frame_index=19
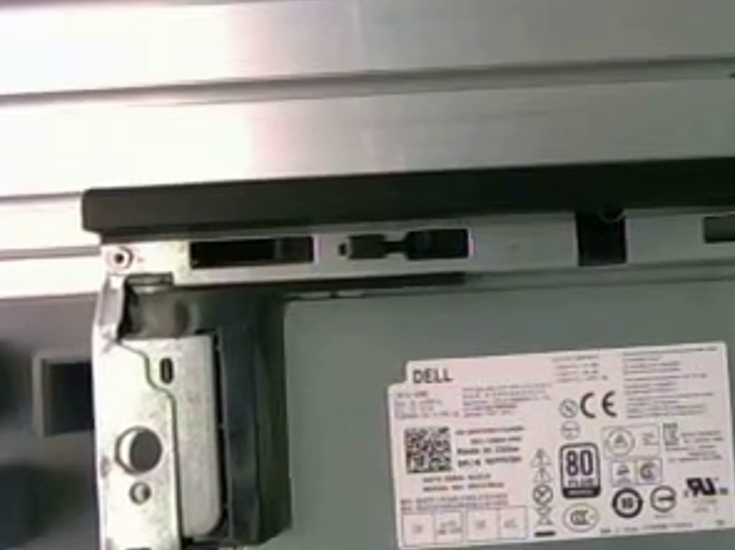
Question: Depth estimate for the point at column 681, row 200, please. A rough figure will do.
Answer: It's 206 millimeters away.

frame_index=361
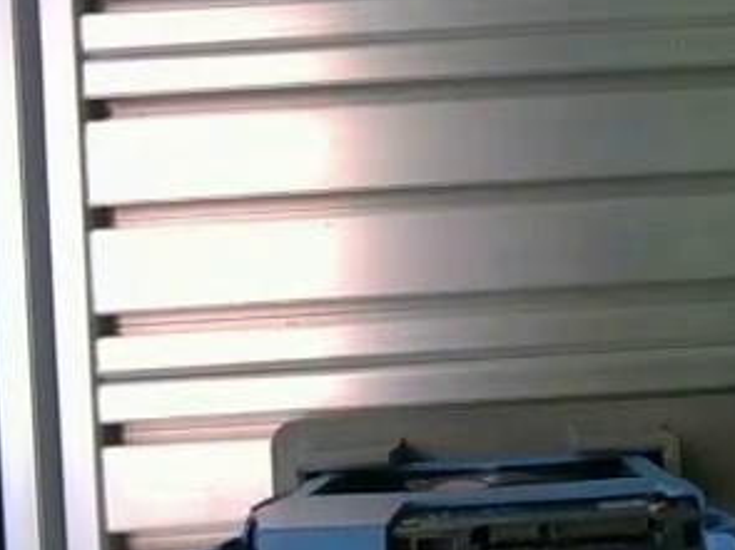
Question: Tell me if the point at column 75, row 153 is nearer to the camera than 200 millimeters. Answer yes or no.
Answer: No.

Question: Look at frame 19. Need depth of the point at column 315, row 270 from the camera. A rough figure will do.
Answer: Around 218 millimeters.

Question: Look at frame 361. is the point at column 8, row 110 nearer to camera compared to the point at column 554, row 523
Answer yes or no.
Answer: No.

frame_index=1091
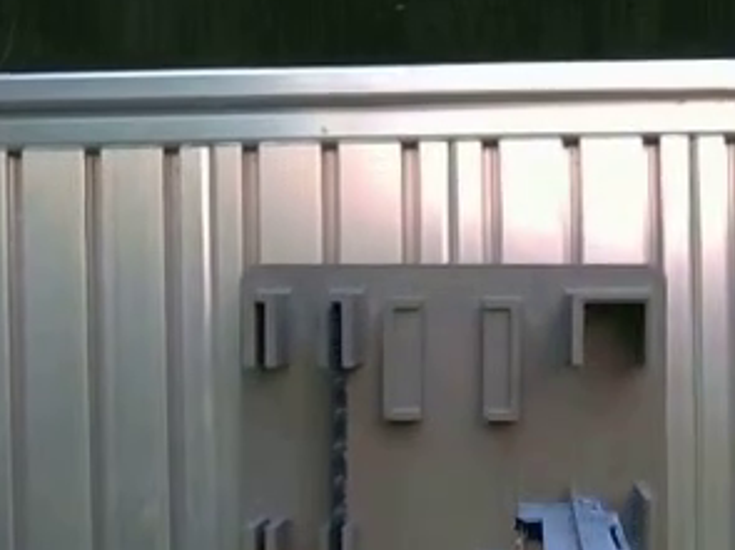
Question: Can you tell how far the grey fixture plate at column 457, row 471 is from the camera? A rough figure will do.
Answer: That's 471 millimeters.

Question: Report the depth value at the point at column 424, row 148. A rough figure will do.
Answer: About 490 millimeters from the camera.

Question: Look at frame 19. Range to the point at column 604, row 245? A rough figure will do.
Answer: Depth: 210 millimeters.

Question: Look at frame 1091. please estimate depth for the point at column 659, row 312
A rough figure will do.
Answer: 460 millimeters from the camera.

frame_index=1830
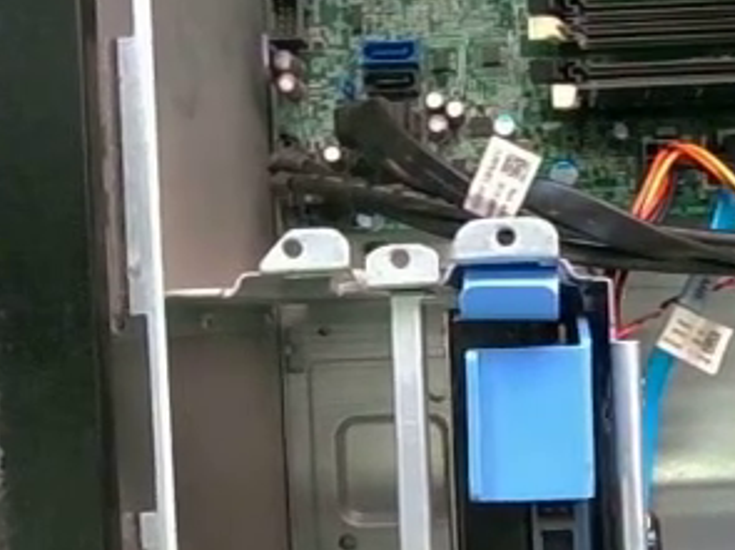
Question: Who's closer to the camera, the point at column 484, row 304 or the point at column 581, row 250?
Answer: The point at column 484, row 304 is closest.

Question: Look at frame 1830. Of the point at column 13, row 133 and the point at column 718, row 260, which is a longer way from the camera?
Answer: Probably the point at column 718, row 260.

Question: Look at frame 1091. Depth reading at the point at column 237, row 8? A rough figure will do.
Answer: Estimated at 1379 millimeters.

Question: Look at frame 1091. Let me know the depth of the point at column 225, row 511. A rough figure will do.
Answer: Looks like 499 millimeters.

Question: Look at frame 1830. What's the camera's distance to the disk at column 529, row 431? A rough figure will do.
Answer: Looks like 164 millimeters.

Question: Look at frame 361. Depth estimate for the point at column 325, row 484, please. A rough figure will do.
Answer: Its depth is about 291 millimeters.

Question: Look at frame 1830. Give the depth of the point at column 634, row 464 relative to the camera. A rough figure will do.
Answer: Roughly 171 millimeters from the viewpoint.

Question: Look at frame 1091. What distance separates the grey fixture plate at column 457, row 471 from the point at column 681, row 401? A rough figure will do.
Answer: The distance is about 115 millimeters.

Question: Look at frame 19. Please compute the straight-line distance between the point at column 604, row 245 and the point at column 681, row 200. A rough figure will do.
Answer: approx 19 millimeters

